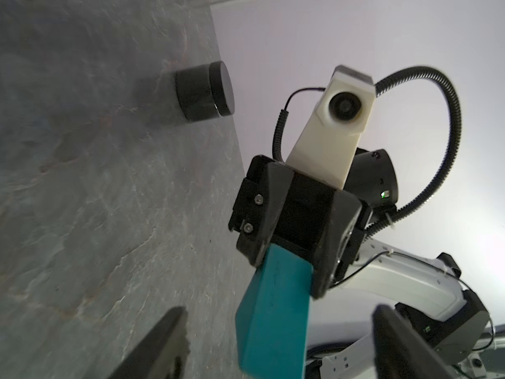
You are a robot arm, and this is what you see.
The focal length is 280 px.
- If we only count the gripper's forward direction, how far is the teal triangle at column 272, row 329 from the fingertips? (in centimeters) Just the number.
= 1.1
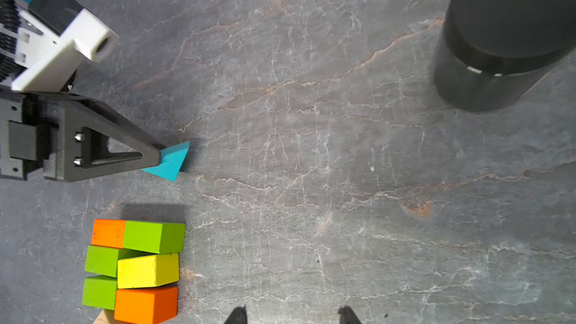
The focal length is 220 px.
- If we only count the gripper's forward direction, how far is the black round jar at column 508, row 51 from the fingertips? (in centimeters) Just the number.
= 7.6
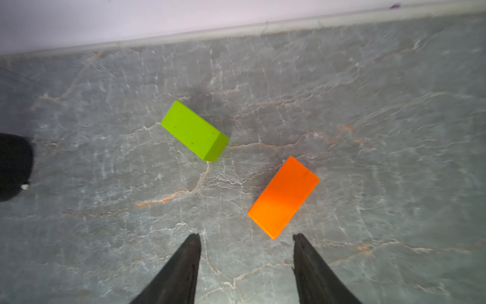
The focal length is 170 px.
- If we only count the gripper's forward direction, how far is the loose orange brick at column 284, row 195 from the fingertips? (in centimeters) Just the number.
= 4.9
